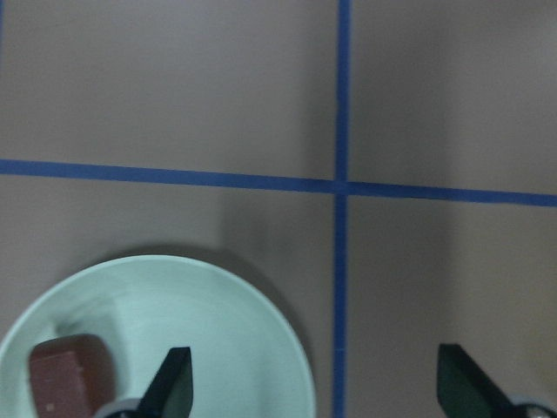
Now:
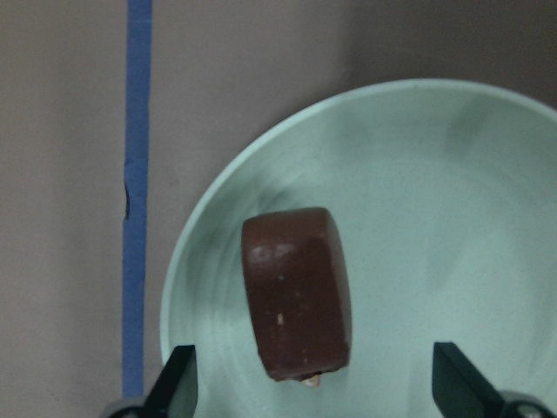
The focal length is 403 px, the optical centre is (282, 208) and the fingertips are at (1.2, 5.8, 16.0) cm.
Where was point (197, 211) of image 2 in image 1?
[6, 340]
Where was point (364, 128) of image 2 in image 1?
[125, 282]
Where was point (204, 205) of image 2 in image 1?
[12, 336]
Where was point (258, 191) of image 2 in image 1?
[56, 324]
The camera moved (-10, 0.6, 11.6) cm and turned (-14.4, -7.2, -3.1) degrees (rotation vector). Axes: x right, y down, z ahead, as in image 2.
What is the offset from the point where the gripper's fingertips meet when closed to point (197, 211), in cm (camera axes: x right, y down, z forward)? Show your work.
Same point in image 1: (6, 340)
Lens distortion: small
Corrected for the turn = (6, 340) rotated by (14.4, 7.2, 3.1) degrees = (81, 217)
Disparity in x = 81 - 197 = -116 px
Pixels from centre = 81 - 282 = -201 px
Depth = (focal length · move right - pixels from centre · move ahead) / disparity = (403 · (-10) - (-201) · 11.6) / (-116) = (-4030 - (-2331.6)) / (-116) = -1698.4 / (-116) = 14.6 cm
Right of the camera = (x - centre x) · depth / focal length = (197 - 282) · 14.6 / 403 = -3.1 cm
Down from the camera = (y - centre y) · depth / focal length = (211 - 208) · 14.6 / 403 = 0.1 cm
Offset = (right, down, depth) - fingertips = (-3.1, 0.1, 14.6) - (1.2, 5.8, 16.0) = (-4.3, -5.7, -1.4) cm
Would the fingertips close on that exact spot? no
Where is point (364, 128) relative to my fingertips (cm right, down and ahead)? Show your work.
Same point in image 1: (125, 282)
Lens distortion: small
Corrected for the turn = (125, 282) rotated by (14.4, 7.2, 3.1) degrees = (182, 172)
Disparity in x = 182 - 364 = -182 px
Pixels from centre = 182 - 282 = -100 px
Depth = (focal length · move right - pixels from centre · move ahead) / disparity = (403 · (-10) - (-100) · 11.6) / (-182) = (-4030 - (-1160)) / (-182) = -2870 / (-182) = 15.8 cm
Right of the camera = (x - centre x) · depth / focal length = (364 - 282) · 15.8 / 403 = 3.2 cm
Down from the camera = (y - centre y) · depth / focal length = (128 - 208) · 15.8 / 403 = -3.1 cm
Offset = (right, down, depth) - fingertips = (3.2, -3.1, 15.8) - (1.2, 5.8, 16.0) = (2.0, -8.9, -0.2) cm
Would the fingertips close on that exact spot? no
